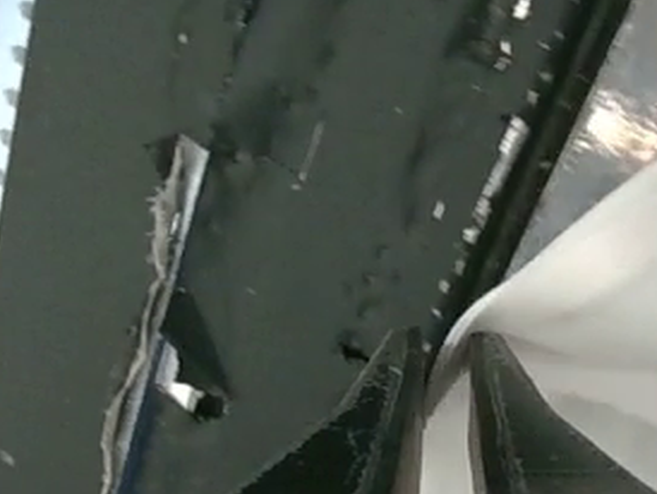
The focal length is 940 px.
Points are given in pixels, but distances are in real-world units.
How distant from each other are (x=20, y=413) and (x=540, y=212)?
15.8 centimetres

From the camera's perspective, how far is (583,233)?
0.534 ft

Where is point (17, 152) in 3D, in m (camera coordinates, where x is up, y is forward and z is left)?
(0.023, 0.234, 0.073)

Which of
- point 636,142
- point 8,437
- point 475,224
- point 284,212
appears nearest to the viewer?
point 636,142

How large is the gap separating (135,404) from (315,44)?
0.340 feet

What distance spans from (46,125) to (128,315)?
0.05 m

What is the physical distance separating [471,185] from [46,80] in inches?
4.13

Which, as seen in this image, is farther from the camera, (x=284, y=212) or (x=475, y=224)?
(x=284, y=212)

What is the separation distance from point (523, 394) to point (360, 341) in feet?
0.29

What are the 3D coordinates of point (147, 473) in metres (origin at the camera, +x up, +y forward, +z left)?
(-0.057, 0.245, 0.045)

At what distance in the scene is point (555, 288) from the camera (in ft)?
0.55

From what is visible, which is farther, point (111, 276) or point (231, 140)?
point (111, 276)

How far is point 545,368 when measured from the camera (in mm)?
173

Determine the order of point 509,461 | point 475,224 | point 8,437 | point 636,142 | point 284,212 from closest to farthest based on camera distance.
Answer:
point 509,461 → point 636,142 → point 475,224 → point 284,212 → point 8,437

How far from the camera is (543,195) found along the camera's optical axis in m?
0.17

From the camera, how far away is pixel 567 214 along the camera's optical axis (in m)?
0.17

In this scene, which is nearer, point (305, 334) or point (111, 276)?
point (305, 334)

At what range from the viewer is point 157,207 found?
21.5 cm

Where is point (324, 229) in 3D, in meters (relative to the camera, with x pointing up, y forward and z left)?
(0.004, 0.196, 0.000)

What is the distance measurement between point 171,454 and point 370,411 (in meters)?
0.14

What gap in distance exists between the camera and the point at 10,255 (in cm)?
24.5

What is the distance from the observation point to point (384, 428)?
10.5 cm

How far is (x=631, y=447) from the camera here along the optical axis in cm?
17.1
